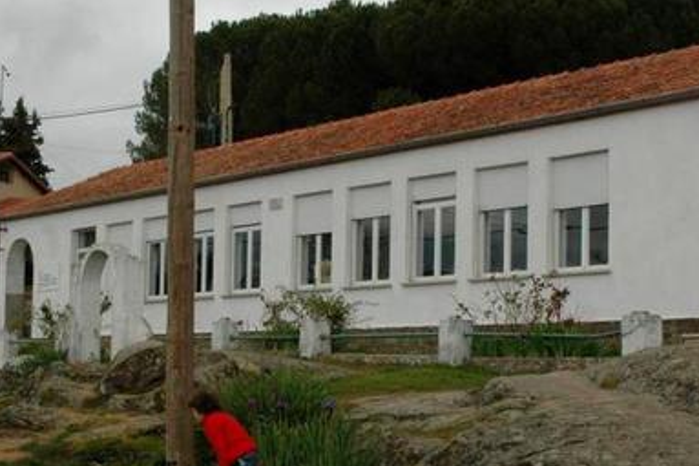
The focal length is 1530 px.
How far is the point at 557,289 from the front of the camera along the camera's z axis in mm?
24799

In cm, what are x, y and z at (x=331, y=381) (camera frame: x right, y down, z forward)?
(-23, 189, 1950)

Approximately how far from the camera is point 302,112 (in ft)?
163

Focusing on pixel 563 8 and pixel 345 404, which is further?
pixel 563 8

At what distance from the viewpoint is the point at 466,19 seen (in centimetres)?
4254

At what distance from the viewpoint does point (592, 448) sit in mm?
11647

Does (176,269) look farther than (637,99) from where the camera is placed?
No

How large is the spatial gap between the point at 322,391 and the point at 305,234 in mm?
14209

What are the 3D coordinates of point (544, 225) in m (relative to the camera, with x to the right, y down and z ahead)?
(3.20, -0.12, 25.30)

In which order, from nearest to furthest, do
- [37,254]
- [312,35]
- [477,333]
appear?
[477,333] < [37,254] < [312,35]

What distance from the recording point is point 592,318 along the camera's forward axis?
24.4m

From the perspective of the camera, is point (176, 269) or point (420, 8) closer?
point (176, 269)

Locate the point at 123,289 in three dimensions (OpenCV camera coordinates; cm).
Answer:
(-374, 93, 2521)

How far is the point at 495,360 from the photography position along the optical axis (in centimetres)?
2164

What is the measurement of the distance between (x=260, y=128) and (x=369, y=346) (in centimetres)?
2796

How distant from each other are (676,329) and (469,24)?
21005 mm

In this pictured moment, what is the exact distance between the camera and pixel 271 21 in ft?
175

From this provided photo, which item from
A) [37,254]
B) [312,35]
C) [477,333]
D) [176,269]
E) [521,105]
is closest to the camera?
[176,269]

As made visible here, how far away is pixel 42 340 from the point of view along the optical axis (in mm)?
29249

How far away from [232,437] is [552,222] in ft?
45.5

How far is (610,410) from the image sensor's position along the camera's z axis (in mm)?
12539

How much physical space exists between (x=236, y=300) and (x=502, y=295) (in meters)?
8.04

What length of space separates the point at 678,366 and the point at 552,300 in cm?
1028
